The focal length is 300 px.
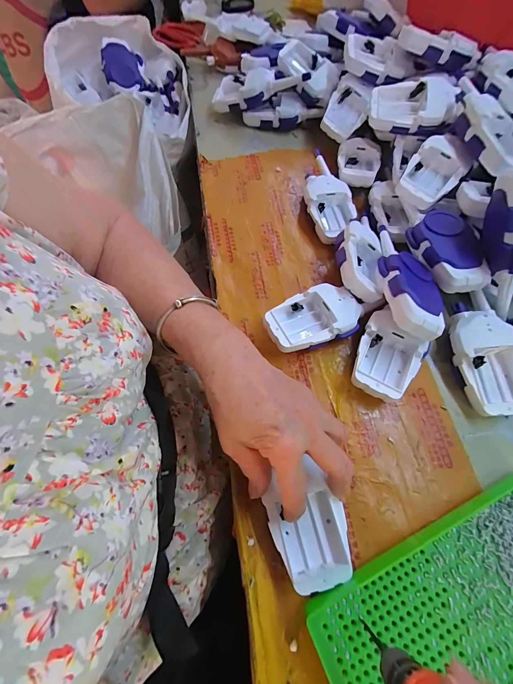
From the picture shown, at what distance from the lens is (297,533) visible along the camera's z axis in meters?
0.253

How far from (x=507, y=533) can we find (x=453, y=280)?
9.27 inches

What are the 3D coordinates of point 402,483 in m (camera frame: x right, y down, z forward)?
(0.137, 0.133, 0.279)

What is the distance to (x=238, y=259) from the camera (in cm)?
39.5

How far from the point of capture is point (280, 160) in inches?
19.26

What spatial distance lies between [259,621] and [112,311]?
0.267m

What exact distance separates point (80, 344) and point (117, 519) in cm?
10.1

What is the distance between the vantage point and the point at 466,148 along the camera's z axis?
36.1cm

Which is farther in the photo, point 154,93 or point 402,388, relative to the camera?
point 154,93

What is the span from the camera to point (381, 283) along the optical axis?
0.325 metres

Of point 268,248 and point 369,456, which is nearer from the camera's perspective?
point 369,456

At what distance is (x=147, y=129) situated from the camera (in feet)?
1.419

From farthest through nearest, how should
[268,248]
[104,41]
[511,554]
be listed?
[104,41] > [268,248] > [511,554]

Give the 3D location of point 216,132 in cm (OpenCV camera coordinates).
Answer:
(-7.2, -37.8, 53.5)

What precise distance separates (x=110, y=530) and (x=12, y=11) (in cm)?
180.4

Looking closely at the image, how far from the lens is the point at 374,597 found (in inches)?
9.23

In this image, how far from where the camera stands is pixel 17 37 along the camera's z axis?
113.6 centimetres

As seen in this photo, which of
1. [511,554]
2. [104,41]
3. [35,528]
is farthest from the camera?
[104,41]

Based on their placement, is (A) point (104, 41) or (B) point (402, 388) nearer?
(B) point (402, 388)

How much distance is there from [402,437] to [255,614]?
200mm

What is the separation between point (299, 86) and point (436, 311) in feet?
1.414

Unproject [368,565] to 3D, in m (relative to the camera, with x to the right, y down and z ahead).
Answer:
(0.094, 0.186, 0.247)

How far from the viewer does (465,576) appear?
0.239 meters
